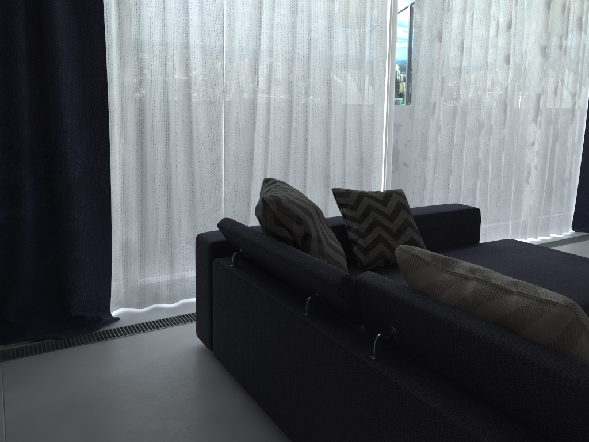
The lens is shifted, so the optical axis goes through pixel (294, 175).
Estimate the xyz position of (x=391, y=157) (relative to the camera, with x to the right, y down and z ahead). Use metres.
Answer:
(0.66, -0.12, 3.45)

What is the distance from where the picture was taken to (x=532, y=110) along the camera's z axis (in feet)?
12.9

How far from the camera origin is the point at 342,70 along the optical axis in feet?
10.0

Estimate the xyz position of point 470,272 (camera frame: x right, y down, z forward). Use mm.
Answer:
(389, 214, 1124)

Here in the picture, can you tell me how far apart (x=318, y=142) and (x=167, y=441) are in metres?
1.87

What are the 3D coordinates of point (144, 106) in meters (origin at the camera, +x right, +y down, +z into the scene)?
(-0.72, -0.33, 2.45)

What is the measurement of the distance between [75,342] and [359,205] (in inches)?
55.0

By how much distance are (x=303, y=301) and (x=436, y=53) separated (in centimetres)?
228

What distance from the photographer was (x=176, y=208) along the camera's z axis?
8.69 feet

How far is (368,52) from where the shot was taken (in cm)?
315

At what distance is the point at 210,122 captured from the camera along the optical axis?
2663 millimetres

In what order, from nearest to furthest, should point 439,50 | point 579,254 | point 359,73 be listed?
point 359,73 < point 439,50 < point 579,254

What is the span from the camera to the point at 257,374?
172 cm

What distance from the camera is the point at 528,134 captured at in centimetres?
395

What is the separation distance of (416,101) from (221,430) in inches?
94.0

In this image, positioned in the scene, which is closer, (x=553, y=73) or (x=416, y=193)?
(x=416, y=193)

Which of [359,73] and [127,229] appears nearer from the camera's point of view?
[127,229]

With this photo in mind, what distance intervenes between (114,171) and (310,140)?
1.15 metres

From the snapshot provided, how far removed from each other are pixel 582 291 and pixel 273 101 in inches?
69.9

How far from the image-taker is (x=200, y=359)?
210 cm

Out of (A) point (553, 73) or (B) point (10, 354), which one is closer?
(B) point (10, 354)

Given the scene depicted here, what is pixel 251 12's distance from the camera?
2.70m

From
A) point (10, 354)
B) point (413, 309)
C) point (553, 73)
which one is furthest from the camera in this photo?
point (553, 73)
